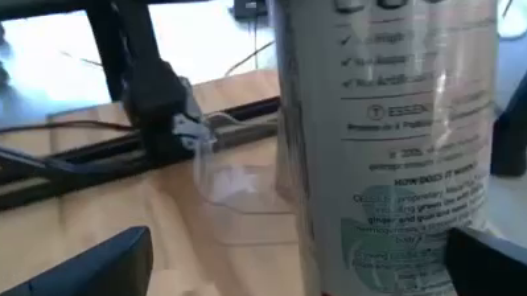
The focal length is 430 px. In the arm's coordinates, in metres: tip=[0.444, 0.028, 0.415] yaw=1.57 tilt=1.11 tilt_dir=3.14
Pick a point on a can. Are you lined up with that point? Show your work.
Can: pixel (386, 17)
Going straight down, the gripper lands at: (299, 281)
Gap right in the image ≈ 0.015 m
Gap up in the image ≈ 0.023 m
Image right, in the arm's axes = (cos(yaw), sin(yaw)) = (cos(1.57), sin(1.57)) = (0.001, 1.000)
Image up, in the arm's axes = (-sin(yaw), cos(yaw)) = (-1.000, 0.001)
Move = gap right · image right + gap up · image up = 0.015 · (0.001, 1.000) + 0.023 · (-1.000, 0.001) = (-0.023, 0.015) m
Goal = tip + move = (0.444, 0.028) + (-0.023, 0.015) = (0.421, 0.043) m
Distance to move = √((-0.023)² + 0.015²) = 0.027 m
Lined up (within 0.02 m)? 0.027 ≥ 0.02, so no
